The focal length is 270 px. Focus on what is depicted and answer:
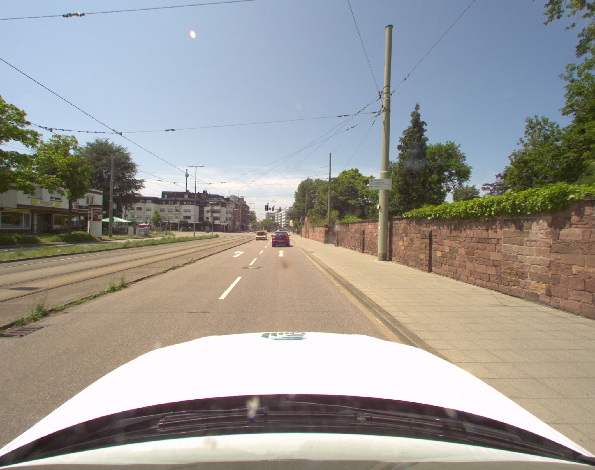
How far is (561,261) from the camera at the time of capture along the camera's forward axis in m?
5.08

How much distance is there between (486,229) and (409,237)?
13.0ft

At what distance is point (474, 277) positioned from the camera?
7.26 meters

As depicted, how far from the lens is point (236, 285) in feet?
23.5

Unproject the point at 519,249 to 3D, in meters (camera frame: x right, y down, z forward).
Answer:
(4.52, 0.30, 5.91)

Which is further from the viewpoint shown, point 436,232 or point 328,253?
point 328,253

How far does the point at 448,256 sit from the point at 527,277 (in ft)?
8.51

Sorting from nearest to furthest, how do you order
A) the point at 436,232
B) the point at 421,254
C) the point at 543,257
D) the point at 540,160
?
the point at 543,257, the point at 436,232, the point at 421,254, the point at 540,160

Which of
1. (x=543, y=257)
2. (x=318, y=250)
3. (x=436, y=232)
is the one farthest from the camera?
(x=318, y=250)

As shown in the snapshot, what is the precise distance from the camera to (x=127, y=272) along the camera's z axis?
896cm

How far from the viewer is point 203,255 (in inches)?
611

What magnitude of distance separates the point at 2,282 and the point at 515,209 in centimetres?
1261

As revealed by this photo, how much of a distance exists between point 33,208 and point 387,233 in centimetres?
4111

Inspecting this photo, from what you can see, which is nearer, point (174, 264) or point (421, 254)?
point (421, 254)

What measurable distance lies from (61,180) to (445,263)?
31.4m

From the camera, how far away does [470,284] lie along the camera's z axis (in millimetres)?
7130

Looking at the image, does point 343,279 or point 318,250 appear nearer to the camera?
point 343,279

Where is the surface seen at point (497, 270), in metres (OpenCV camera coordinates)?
(4.50, 0.77, 6.50)

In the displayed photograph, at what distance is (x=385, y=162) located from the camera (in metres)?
12.4

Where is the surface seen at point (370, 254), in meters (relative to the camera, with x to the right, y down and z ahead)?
(3.94, 1.05, 15.36)

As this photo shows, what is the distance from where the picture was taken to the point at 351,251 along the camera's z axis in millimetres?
17549

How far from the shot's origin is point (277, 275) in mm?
8972

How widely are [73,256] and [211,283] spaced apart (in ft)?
35.1
